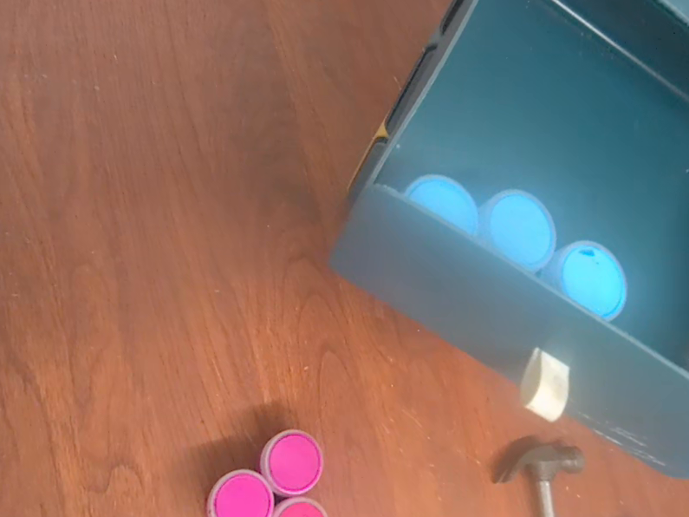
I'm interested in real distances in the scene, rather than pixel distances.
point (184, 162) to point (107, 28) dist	106 millimetres
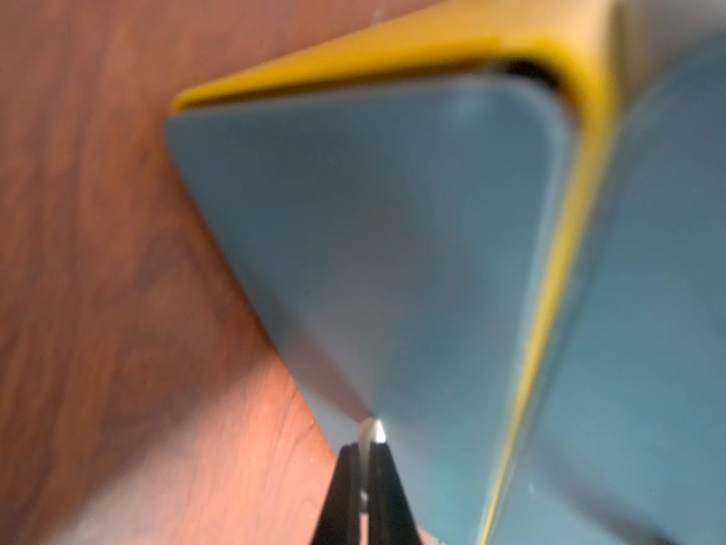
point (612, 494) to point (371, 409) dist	58 millimetres
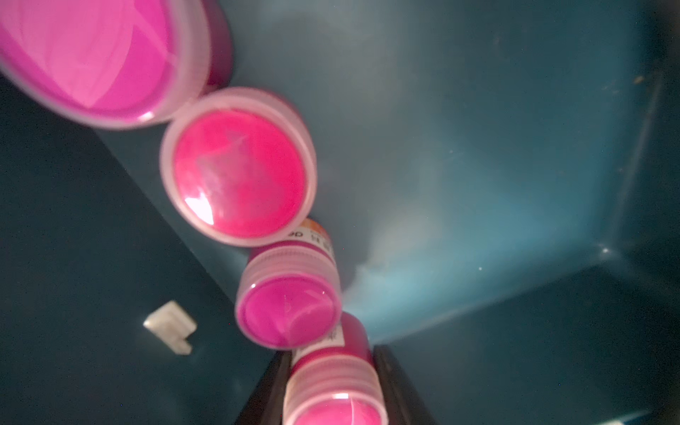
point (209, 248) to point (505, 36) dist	135 millimetres
